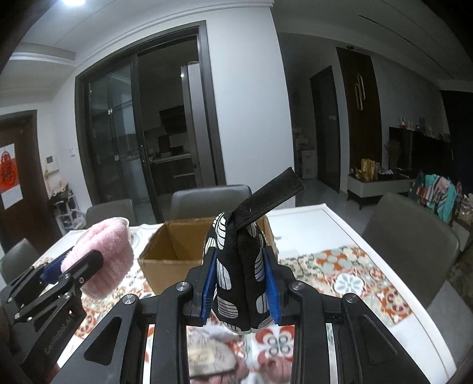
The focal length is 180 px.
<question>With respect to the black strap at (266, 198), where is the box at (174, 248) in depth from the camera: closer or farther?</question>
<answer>farther</answer>
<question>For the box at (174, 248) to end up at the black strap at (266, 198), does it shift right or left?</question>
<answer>right</answer>
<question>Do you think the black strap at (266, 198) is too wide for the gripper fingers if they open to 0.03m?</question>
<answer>no</answer>
